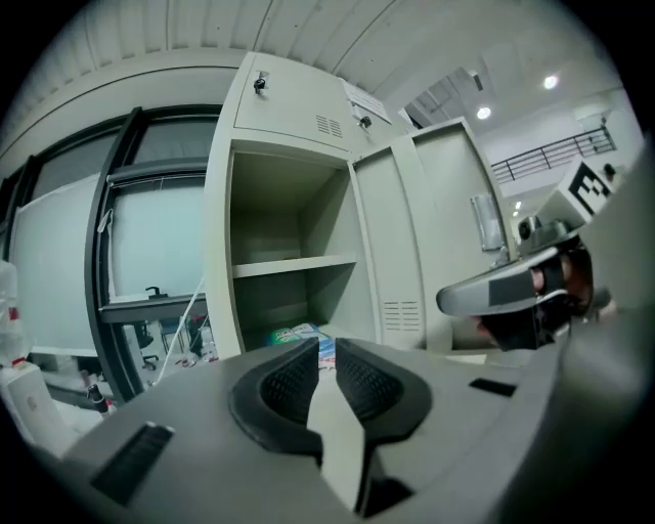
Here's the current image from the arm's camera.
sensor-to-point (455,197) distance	20.5 centimeters.
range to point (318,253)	53.2 centimeters.
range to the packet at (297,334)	32.3 centimeters.
